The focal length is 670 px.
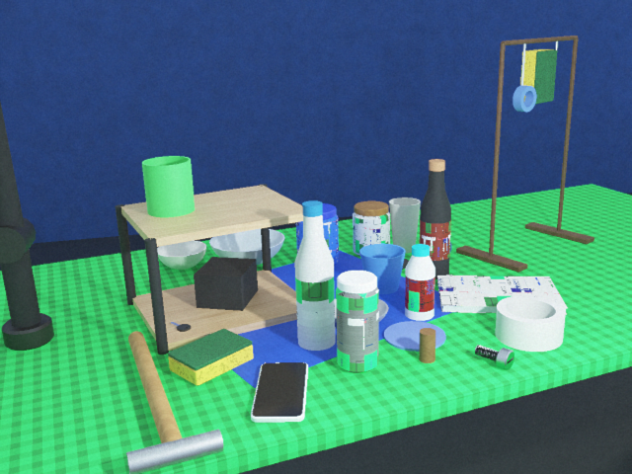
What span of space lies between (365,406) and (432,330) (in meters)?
0.173

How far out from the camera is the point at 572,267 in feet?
4.447

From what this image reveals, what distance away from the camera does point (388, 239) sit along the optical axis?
144.1 cm

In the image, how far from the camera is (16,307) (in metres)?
1.069

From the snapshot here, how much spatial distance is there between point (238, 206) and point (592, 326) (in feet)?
2.054

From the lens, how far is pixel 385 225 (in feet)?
4.663

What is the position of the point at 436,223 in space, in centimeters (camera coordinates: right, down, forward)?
(23.1, -2.5, 127.7)

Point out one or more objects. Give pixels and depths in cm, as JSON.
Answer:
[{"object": "book", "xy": [491, 291], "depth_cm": 121.5}, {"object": "bottle", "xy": [314, 283], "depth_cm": 101.3}, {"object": "mug", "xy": [168, 186], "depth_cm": 109.1}, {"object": "box", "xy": [225, 283], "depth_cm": 115.6}]

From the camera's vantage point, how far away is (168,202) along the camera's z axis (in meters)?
1.100

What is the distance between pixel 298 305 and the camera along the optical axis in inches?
40.98

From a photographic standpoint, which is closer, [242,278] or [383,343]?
[383,343]

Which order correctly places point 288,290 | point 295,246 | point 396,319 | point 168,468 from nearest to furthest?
point 168,468 → point 396,319 → point 288,290 → point 295,246

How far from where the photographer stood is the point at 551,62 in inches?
54.09

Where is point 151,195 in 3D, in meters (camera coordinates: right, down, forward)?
(-0.271, -0.069, 1.102)

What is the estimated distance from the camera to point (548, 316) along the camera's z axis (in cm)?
108.1

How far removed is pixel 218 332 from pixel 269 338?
0.089m

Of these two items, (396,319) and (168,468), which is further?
(396,319)

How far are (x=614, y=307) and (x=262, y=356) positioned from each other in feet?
2.044
